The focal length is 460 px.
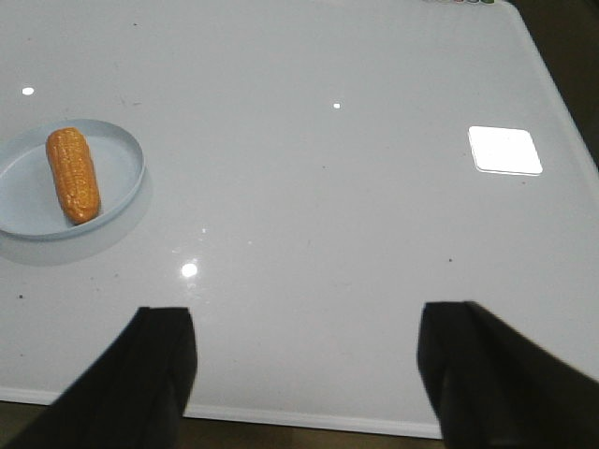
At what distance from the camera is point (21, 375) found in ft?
1.306

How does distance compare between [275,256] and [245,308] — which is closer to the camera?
[245,308]

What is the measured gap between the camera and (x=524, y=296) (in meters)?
0.465

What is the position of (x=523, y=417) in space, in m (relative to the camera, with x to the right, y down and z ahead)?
(0.037, 0.033, 0.076)

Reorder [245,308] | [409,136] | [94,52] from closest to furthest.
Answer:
[245,308] → [409,136] → [94,52]

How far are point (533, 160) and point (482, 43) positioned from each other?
0.914ft

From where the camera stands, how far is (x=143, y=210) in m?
0.521

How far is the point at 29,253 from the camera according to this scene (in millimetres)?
479

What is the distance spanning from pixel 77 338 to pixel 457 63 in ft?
2.133

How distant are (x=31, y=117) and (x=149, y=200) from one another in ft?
0.764

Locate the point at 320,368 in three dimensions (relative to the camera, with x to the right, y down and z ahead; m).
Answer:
(0.021, 0.137, 0.410)

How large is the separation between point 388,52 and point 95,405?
750mm

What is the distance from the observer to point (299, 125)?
0.623 metres

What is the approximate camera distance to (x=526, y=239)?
510 mm

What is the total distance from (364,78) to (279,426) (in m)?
0.509

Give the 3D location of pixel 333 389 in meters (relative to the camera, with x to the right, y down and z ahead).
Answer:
(0.032, 0.151, 0.399)

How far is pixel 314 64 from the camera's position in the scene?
71.9 cm

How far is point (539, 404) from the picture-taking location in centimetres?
7.6

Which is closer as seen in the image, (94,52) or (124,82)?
(124,82)

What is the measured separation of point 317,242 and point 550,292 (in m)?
0.240

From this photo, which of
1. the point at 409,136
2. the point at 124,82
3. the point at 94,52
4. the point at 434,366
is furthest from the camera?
the point at 94,52

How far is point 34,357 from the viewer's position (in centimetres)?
40.9

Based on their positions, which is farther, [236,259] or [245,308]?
[236,259]
